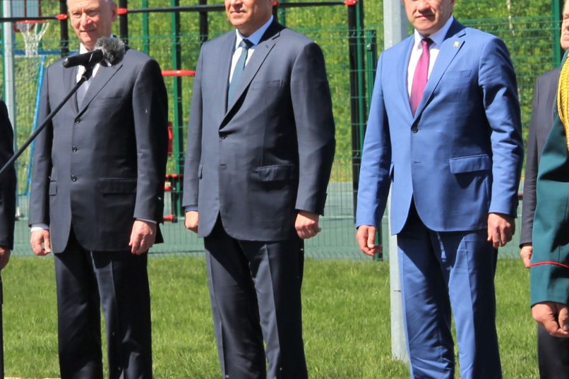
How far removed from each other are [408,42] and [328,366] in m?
2.80

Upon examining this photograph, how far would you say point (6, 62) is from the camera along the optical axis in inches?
906

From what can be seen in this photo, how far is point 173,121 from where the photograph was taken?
23.7 metres

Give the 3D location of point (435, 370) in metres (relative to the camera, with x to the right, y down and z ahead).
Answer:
(0.70, 0.84, 8.70)

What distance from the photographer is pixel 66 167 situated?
30.0ft

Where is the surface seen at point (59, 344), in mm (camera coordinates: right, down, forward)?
(-1103, 758, 9160)

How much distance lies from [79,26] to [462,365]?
2.43 m

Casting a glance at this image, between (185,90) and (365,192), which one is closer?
(365,192)

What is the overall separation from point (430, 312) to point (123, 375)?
1.53m

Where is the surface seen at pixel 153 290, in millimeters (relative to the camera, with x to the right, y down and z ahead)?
(-1083, 835, 15457)

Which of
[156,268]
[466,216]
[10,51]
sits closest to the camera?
[466,216]

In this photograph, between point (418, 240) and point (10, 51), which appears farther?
point (10, 51)

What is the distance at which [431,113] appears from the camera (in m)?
8.70

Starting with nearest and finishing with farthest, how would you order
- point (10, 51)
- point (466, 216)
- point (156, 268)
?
point (466, 216)
point (156, 268)
point (10, 51)

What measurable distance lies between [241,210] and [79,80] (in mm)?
1268

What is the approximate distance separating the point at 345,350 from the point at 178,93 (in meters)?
11.1

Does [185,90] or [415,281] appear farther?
[185,90]

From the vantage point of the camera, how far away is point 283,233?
8836 mm

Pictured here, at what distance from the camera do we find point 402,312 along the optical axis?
10.6m

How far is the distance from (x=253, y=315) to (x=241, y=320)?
7cm

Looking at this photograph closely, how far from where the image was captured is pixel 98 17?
8915mm

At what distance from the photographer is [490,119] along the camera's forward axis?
8635mm

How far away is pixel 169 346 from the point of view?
1208 centimetres
